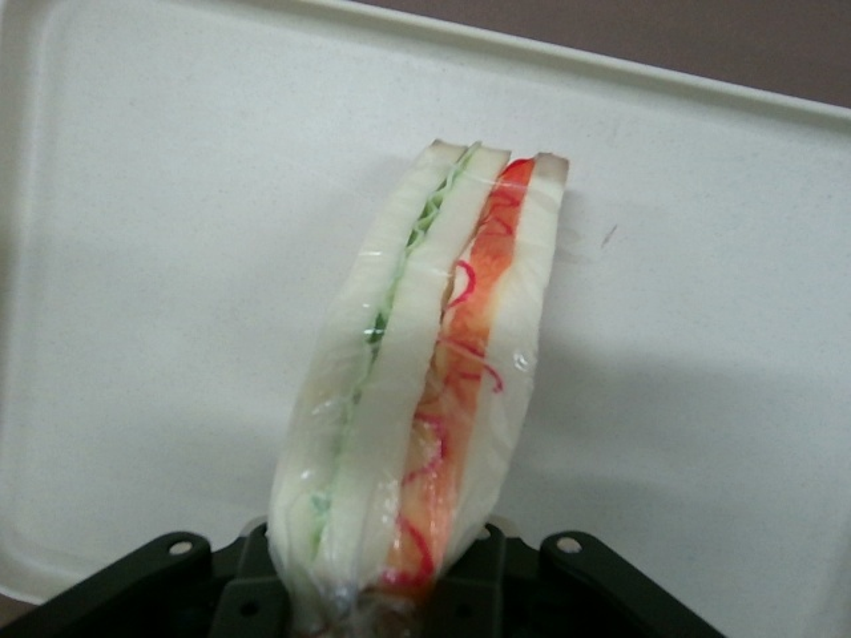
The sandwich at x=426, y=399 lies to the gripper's right.
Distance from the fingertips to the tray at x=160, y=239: 13.9 cm.
